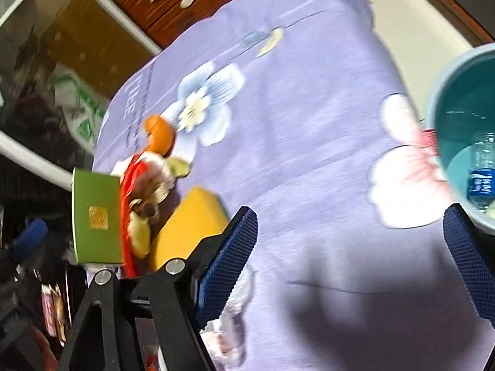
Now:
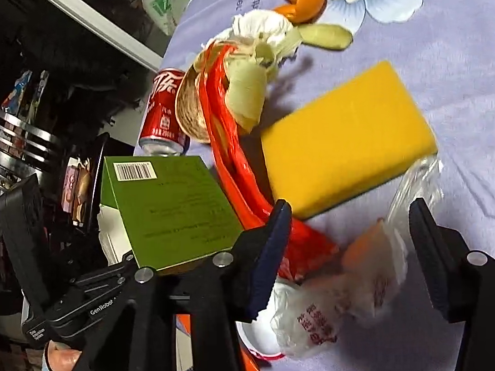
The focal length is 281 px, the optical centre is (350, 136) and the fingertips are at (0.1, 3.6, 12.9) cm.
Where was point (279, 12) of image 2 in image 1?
[144, 154]
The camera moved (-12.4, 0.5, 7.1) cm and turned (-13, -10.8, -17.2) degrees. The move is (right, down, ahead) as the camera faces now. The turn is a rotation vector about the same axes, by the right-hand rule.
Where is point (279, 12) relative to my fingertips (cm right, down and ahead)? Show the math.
In image 1: (144, 154)
Lens distortion: too large to triangulate
Depth: about 25.8 cm
Right of the camera: about -7.3 cm
Down from the camera: about -12.5 cm
From the fingertips = (right, down, depth) - fingertips = (-7.3, -12.5, 25.8) - (0.1, 3.6, 12.9) = (-7.4, -16.1, 12.9) cm
Between the fingers? no
